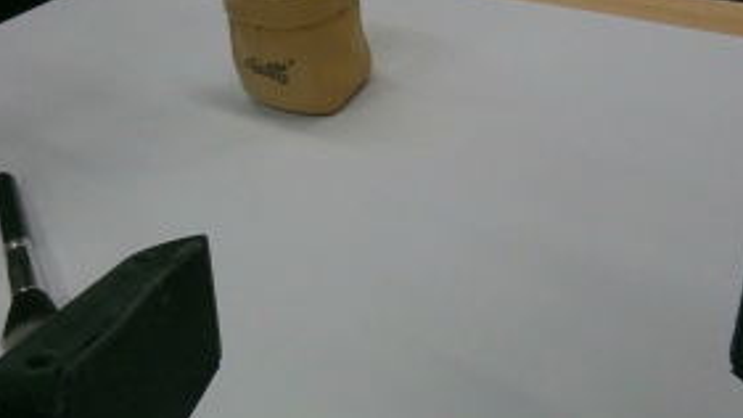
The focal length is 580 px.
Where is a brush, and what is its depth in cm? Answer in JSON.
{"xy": [33, 305], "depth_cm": 24.8}
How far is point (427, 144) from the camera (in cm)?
32.1
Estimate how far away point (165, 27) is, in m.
0.475
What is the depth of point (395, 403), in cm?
21.0
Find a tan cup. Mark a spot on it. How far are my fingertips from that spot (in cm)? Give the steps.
Where the fingertips would meet: pixel (467, 265), depth ≈ 11.2 cm
Tan cup: pixel (300, 43), depth ≈ 31.7 cm
Forward = object depth - fingertip depth = 31.7 - 11.2 = 20.5 cm
Right of the fingertips ≈ -7.6 cm
Down from the fingertips ≈ -10.8 cm
Distance = sqrt(forward^2 + right^2 + down^2) = sqrt(20.5^2 + (-7.6)^2 + (-10.8)^2) = 24.4 cm
